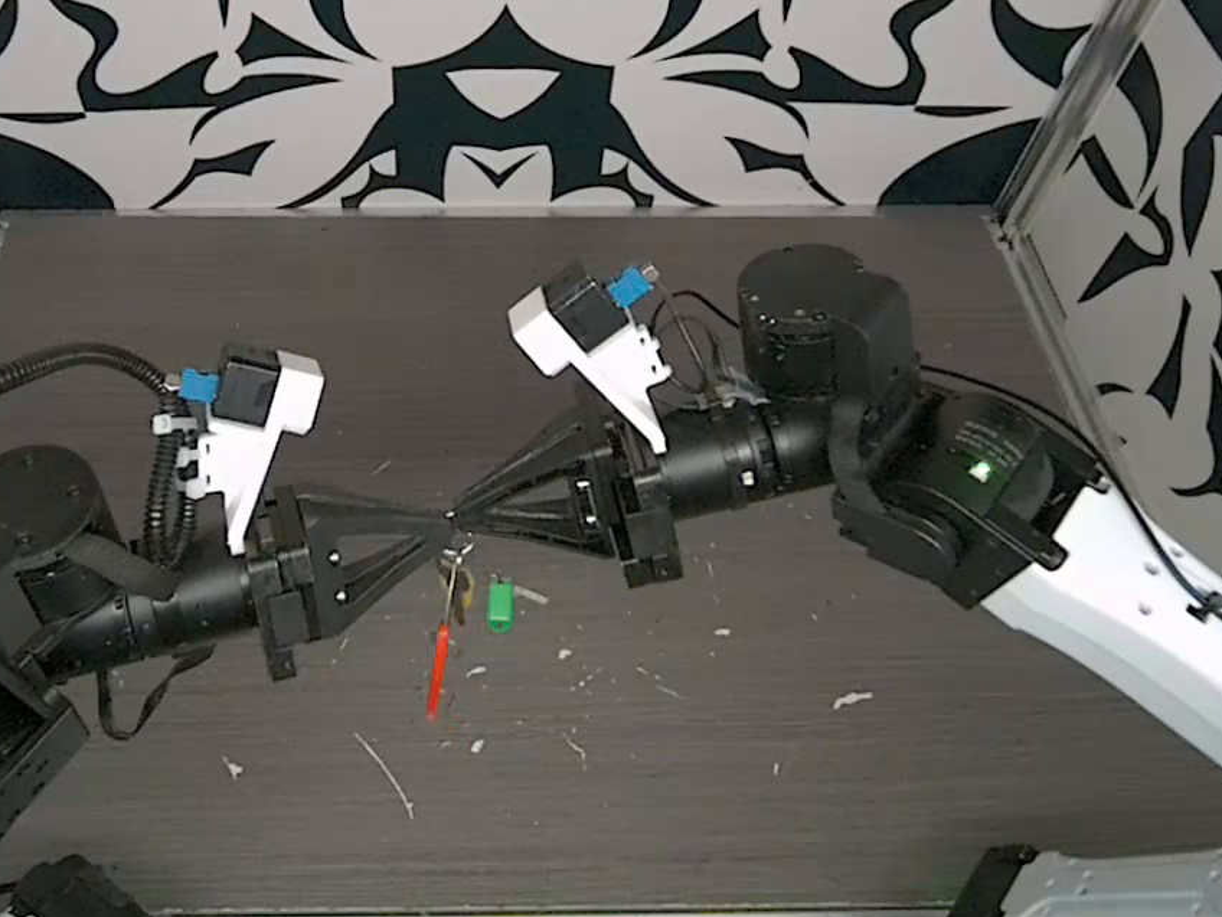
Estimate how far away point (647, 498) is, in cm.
49.0
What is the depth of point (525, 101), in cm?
116.3
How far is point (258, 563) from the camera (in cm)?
48.0
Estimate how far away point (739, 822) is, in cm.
81.8
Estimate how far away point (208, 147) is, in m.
1.203
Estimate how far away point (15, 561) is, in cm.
42.8
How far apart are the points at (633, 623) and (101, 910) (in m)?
0.464
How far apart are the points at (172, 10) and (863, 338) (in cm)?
83.8
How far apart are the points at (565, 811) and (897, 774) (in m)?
0.258
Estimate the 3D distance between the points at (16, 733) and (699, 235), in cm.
96.7
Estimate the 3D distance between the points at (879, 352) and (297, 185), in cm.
87.8
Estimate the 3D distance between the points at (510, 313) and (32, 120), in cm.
86.1
